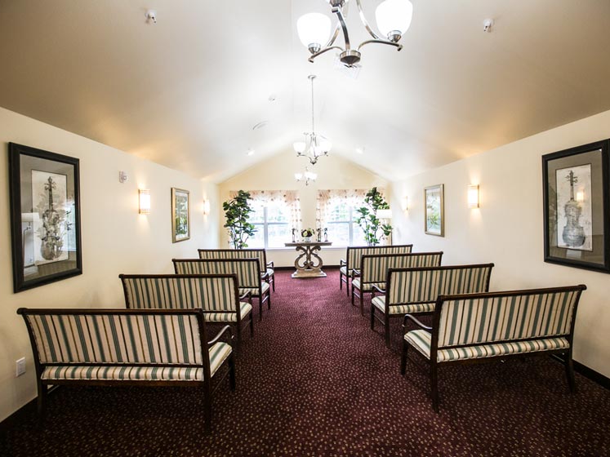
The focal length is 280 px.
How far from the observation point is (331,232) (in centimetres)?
766

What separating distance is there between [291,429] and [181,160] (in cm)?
414

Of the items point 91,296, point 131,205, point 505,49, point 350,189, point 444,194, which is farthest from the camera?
point 350,189

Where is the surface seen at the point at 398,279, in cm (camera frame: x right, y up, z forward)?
(101, -55, 300)

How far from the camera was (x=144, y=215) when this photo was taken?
12.9 feet

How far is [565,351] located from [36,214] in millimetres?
4217

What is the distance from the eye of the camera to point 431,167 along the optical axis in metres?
5.10

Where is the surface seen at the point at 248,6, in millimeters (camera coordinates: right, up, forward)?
(-447, 1782, 2288)

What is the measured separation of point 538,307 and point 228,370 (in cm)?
245

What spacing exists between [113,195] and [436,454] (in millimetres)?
3767

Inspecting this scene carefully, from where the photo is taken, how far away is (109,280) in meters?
3.11

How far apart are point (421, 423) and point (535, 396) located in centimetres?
102

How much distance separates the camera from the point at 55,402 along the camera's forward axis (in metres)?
2.29

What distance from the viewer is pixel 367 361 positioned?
2762 millimetres

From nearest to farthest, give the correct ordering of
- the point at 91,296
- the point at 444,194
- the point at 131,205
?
the point at 91,296
the point at 131,205
the point at 444,194

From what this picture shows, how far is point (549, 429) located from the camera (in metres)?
1.79

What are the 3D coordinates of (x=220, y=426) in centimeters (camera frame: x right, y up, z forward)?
(-58, -137, 198)

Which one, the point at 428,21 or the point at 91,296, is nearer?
the point at 428,21

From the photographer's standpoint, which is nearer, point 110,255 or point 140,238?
point 110,255

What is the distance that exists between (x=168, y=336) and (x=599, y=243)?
3.31 meters

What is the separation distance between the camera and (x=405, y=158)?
5.24 meters

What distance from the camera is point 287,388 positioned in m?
2.38

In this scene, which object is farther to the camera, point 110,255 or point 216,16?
point 110,255
